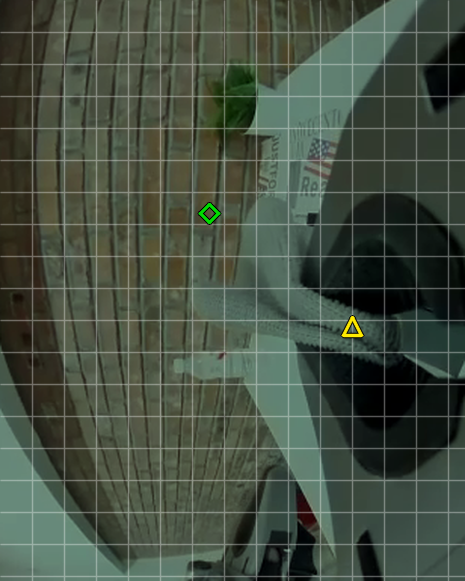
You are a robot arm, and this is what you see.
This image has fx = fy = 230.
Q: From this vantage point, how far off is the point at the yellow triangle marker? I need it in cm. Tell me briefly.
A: It's 8.6 cm away.
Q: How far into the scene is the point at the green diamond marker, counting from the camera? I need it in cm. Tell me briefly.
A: Estimated at 52.4 cm.
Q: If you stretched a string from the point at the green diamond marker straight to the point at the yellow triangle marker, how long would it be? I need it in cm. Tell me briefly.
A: About 48.7 cm apart.
